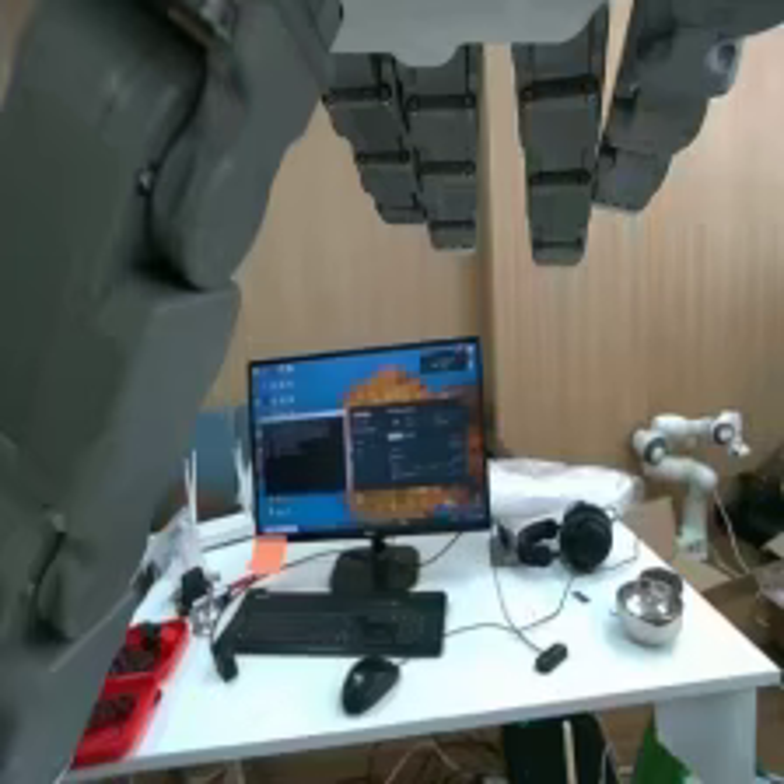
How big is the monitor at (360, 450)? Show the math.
True size ~ 53.4 cm
Edges: (252, 458), (483, 443)
Apparent size = sqrt((483 - 252)**2 + (458 - 443)**2) = 231 px
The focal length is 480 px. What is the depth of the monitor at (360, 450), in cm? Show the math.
Depth = focal length * true size / apparent size = 480 * 53.4 / 231 = 111.0 cm
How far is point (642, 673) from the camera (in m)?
0.76
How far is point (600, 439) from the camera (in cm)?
261.8
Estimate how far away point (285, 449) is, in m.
1.12
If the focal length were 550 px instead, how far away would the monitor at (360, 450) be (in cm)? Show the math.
Depth = focal length * true size / apparent size = 550 * 53.4 / 231 = 127.1 cm
